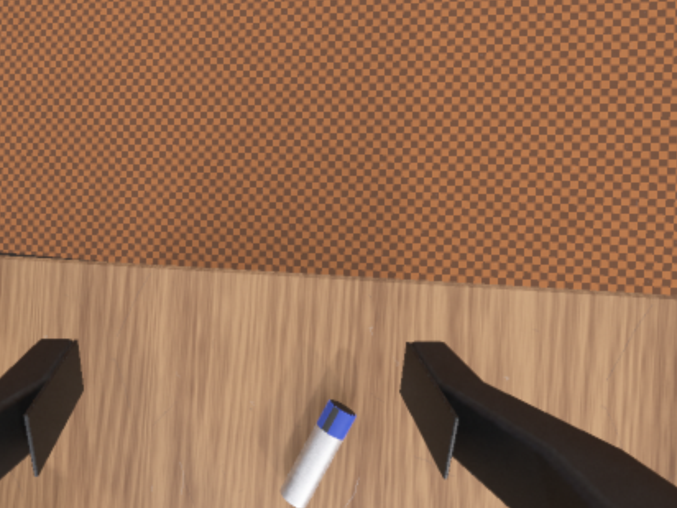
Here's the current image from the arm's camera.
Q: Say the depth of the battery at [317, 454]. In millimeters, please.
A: ~226 mm.
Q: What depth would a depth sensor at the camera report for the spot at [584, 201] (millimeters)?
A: ~1203 mm.
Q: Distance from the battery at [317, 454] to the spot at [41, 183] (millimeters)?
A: ~1262 mm.
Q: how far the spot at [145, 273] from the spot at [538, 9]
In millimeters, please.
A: ~1241 mm.
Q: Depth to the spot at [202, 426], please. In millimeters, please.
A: ~240 mm.
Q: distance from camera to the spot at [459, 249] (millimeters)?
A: ~1193 mm.
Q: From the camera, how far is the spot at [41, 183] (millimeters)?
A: ~1186 mm.
